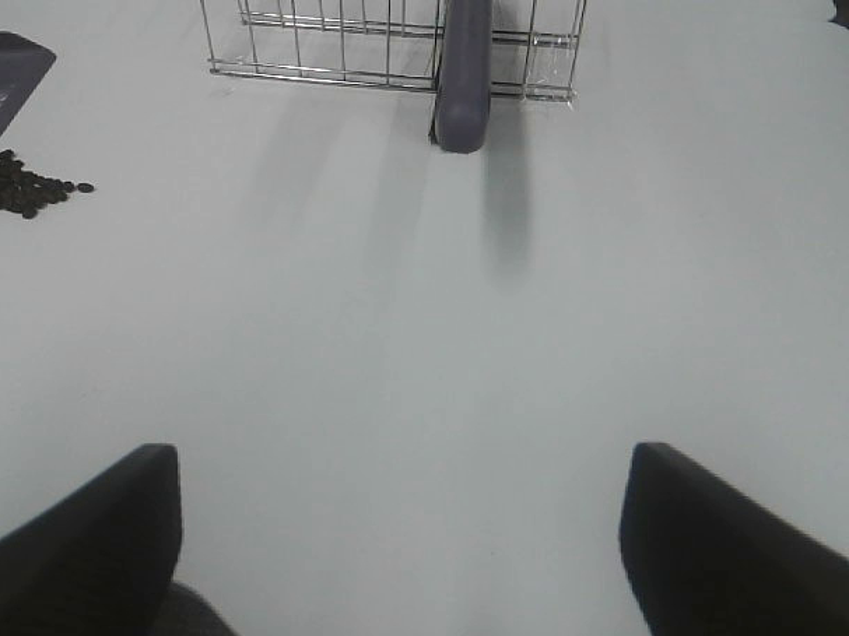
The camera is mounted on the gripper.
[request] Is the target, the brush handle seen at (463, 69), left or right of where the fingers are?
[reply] right
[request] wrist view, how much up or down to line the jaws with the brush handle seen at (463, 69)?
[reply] 60 millimeters up
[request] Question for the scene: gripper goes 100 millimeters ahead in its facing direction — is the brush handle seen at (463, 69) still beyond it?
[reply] yes
